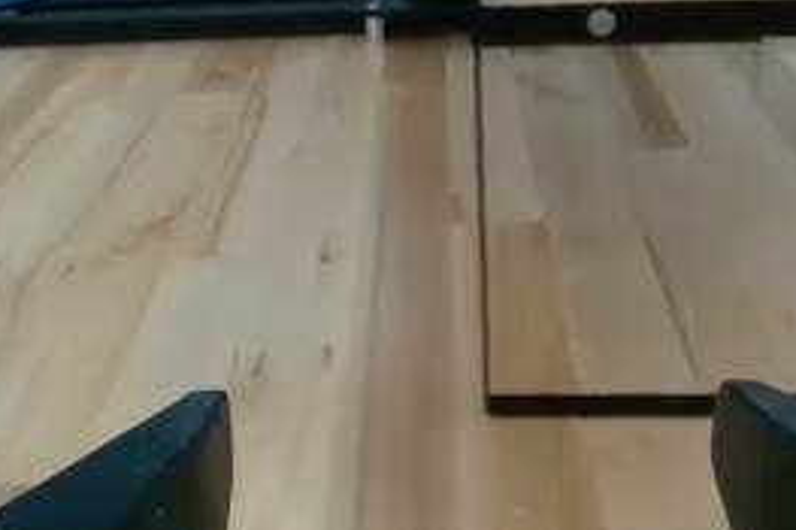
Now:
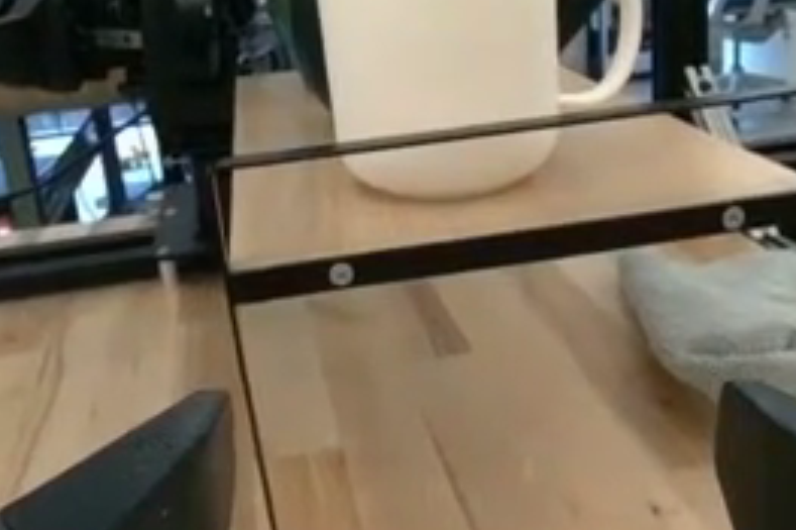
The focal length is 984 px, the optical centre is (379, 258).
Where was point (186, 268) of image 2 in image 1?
[393, 26]
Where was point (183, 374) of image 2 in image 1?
[384, 133]
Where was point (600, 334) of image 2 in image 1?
out of view
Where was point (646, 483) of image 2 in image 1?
out of view
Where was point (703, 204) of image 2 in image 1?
out of view
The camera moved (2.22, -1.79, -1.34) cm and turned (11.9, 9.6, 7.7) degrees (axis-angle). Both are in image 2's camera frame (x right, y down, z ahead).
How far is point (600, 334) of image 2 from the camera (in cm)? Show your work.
Match in image 1: out of view, so can't triangulate
Depth ≈ 59.4 cm
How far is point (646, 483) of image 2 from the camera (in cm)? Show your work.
Match in image 1: out of view, so can't triangulate
Depth ≈ 43.8 cm
